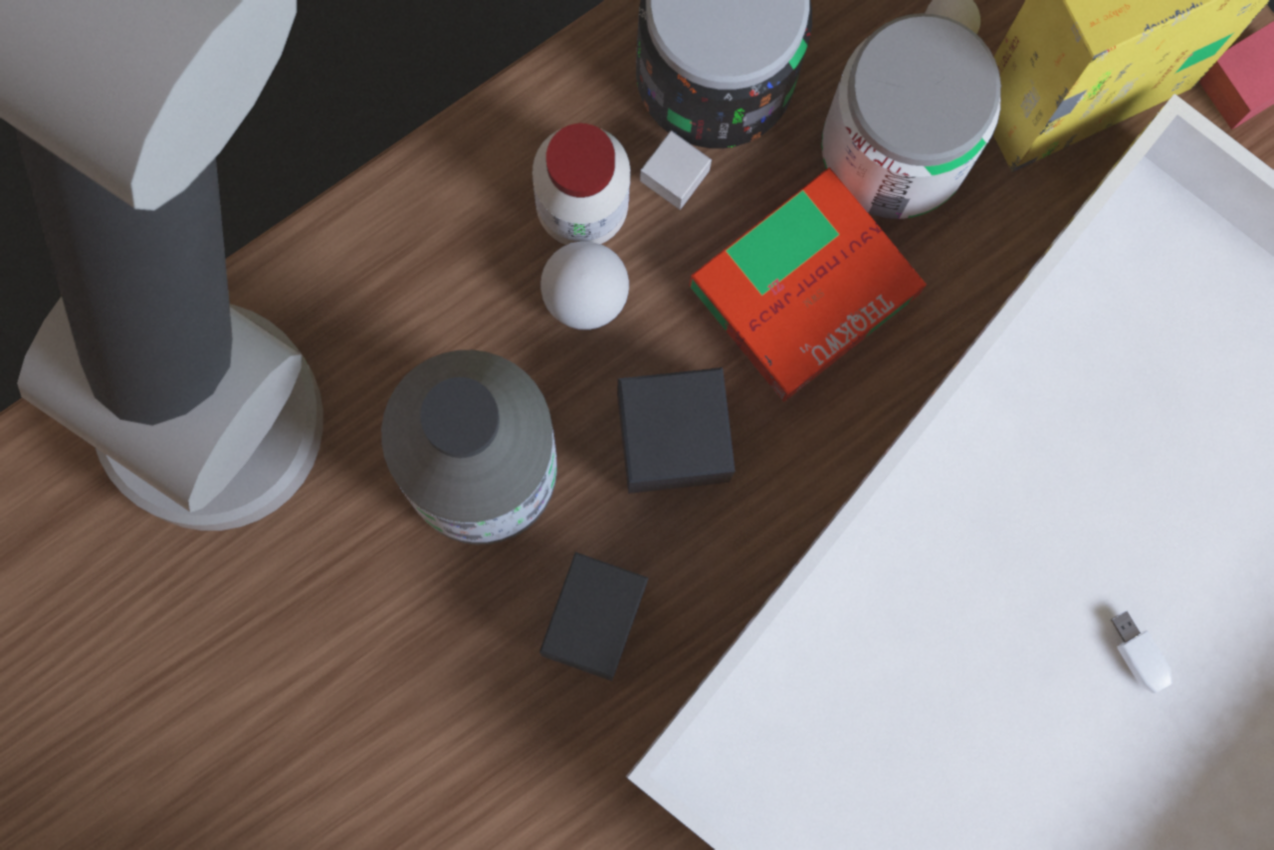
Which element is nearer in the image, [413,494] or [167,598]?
[413,494]

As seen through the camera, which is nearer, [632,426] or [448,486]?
[448,486]

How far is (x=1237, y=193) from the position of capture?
43.70 inches

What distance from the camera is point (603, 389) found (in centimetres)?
113.5

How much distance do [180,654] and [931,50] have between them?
1.402ft

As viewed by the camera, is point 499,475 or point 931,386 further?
point 931,386

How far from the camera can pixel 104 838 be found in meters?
1.105

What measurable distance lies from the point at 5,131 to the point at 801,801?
967 millimetres

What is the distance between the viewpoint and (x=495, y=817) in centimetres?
110.9

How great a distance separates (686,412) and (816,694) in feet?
0.468

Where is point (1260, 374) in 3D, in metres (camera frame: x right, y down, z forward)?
(0.287, -0.023, 1.138)

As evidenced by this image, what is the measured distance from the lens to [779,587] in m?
1.053

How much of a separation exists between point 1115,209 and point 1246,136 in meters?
0.073

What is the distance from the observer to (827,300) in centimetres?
111.6

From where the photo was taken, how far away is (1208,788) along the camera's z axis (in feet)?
3.650

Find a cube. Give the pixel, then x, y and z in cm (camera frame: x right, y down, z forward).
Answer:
[675, 169], at (1.7, -11.6, 112.6)

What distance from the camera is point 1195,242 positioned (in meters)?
1.146

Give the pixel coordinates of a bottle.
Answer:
(581, 184)

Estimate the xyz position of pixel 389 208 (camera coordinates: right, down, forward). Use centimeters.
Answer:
(-11.4, -10.0, 114.5)
